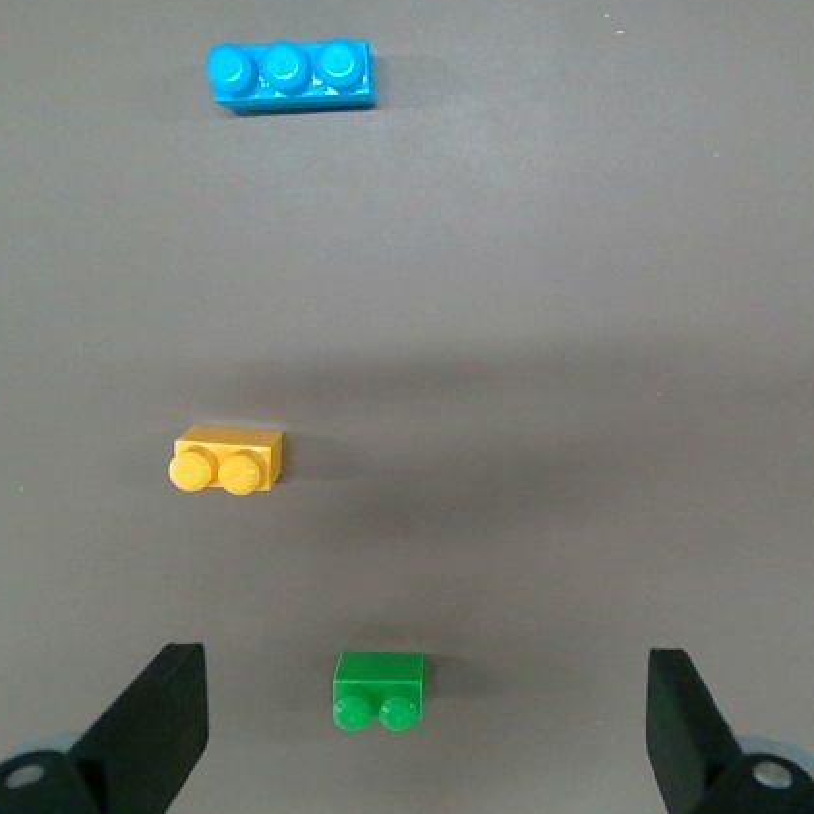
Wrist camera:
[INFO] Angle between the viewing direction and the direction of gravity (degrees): 14°
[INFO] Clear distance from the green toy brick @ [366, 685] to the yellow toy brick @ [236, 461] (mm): 147 mm
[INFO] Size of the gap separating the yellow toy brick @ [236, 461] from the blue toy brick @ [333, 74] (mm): 202 mm
